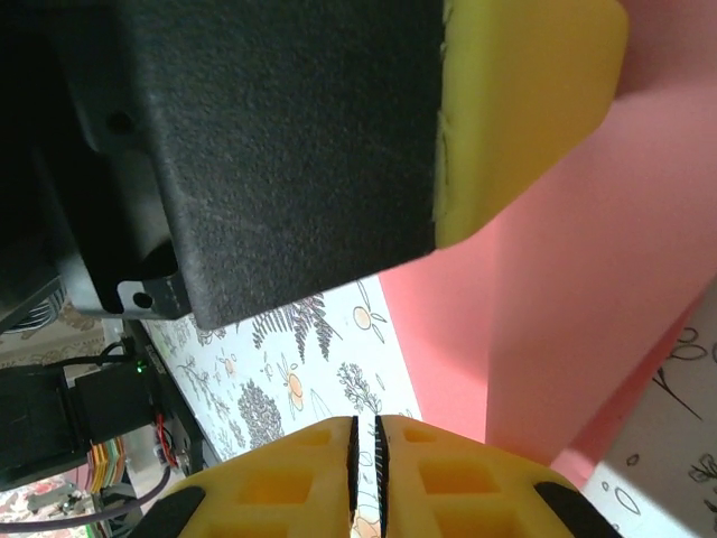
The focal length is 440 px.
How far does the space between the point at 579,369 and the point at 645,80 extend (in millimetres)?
54

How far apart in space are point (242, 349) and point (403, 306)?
5.33 inches

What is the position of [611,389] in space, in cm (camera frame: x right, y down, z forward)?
(4.8, 2.3, 8.4)

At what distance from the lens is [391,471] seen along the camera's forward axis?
0.067 meters

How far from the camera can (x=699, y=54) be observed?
0.208ft

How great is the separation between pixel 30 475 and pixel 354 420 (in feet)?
1.188

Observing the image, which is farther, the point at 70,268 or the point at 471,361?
the point at 471,361

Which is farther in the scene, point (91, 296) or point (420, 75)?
point (91, 296)

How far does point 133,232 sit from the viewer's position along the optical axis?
0.218 ft

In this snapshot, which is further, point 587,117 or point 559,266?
point 559,266

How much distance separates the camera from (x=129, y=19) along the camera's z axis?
3.8 cm

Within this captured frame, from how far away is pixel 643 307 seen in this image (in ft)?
0.251

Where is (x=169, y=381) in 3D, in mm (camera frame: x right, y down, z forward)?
(-169, 99, 383)

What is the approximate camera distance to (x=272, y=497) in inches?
2.76

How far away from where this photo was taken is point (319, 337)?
167 mm

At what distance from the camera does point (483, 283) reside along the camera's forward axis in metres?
0.102

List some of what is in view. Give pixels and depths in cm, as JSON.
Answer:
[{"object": "paper", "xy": [583, 280], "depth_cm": 8.4}]
